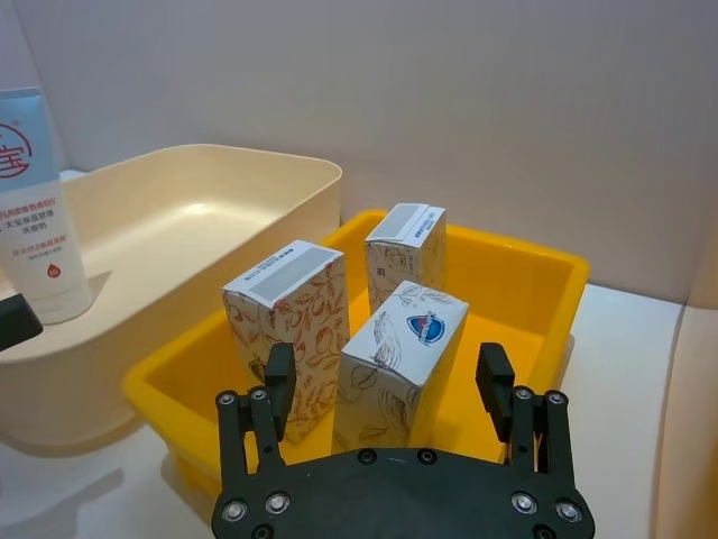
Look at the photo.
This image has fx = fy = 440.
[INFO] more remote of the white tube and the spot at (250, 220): the spot at (250, 220)
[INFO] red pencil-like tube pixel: not found
